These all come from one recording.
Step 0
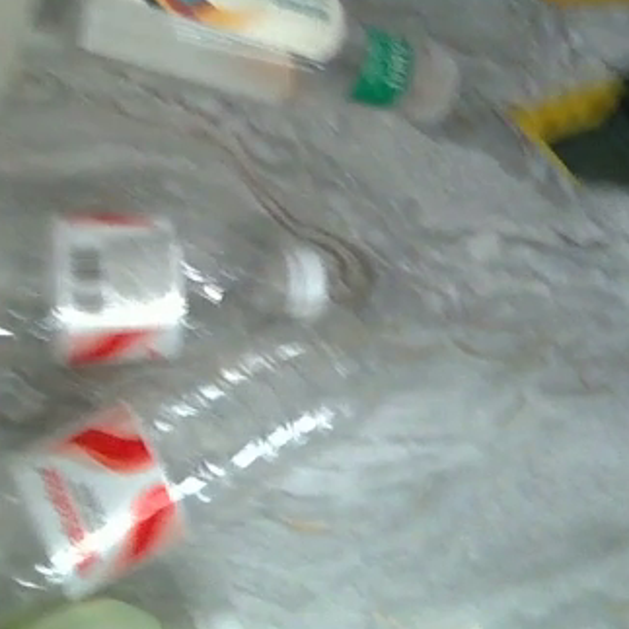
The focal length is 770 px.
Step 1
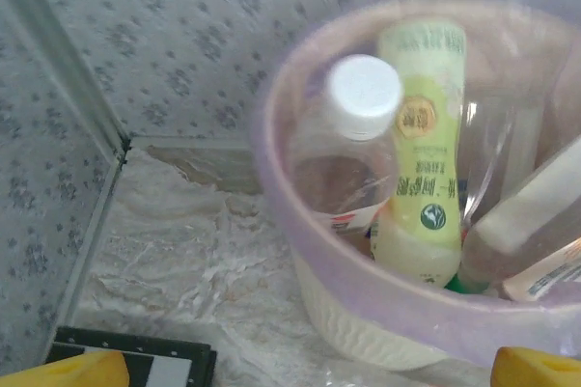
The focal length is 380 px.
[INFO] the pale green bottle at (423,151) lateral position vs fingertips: right by 76 millimetres
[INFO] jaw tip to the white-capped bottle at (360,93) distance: 109 millimetres
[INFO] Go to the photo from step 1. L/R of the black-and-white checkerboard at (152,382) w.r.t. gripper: left
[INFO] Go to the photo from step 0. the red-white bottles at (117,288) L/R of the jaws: left
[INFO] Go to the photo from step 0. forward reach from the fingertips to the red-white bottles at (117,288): 188 millimetres
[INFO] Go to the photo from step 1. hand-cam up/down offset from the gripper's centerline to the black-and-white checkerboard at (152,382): down by 250 millimetres
